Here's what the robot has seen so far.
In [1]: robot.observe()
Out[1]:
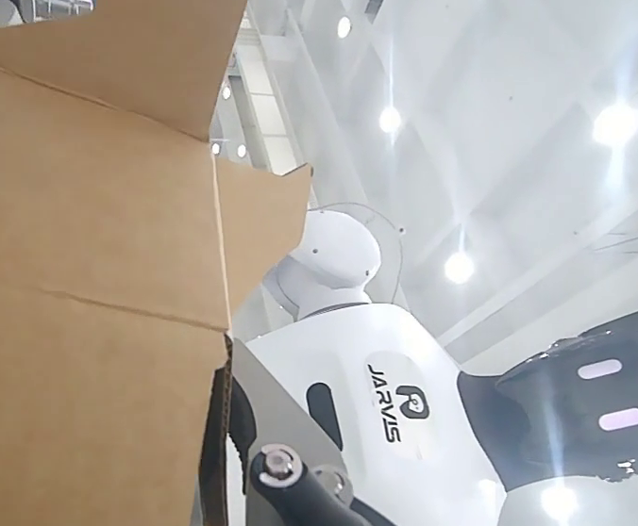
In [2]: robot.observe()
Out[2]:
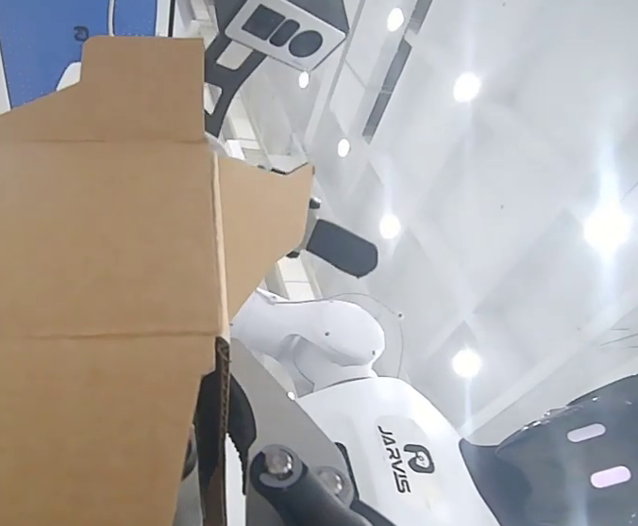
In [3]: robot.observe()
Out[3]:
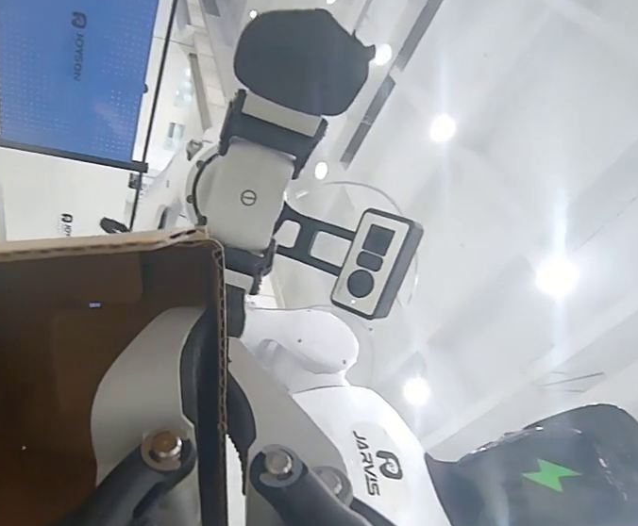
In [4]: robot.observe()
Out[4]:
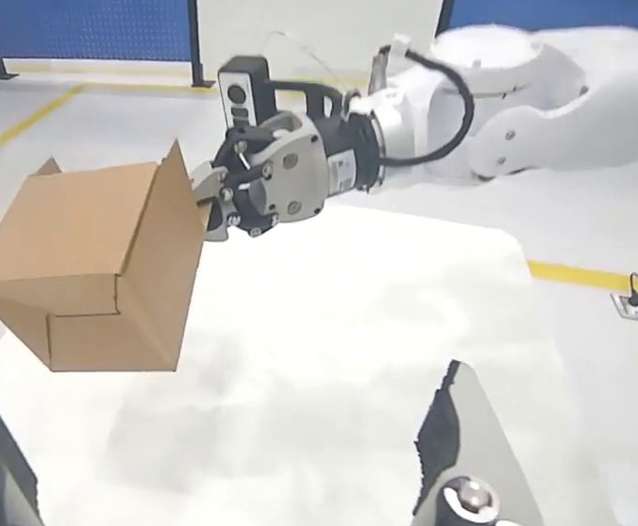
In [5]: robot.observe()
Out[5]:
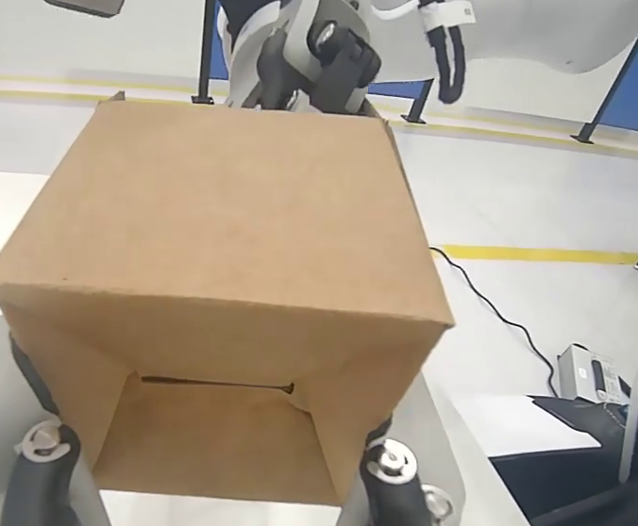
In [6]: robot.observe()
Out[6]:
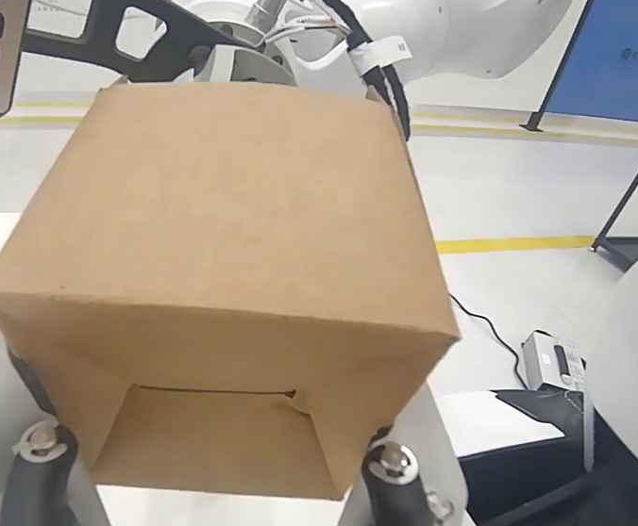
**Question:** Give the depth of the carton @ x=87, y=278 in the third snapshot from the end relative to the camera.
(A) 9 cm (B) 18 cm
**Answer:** (B) 18 cm

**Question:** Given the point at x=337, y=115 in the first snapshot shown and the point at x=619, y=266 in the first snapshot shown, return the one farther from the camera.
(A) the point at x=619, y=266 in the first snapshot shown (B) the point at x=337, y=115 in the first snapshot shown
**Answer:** (B) the point at x=337, y=115 in the first snapshot shown

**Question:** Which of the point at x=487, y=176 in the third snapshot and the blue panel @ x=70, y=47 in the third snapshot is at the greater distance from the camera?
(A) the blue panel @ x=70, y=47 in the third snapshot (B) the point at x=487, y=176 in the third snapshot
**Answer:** (B) the point at x=487, y=176 in the third snapshot

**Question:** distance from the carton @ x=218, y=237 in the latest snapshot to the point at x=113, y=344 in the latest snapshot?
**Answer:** 3 cm.

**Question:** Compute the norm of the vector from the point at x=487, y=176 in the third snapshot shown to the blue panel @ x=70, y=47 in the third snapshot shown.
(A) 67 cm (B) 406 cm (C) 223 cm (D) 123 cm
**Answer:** (B) 406 cm

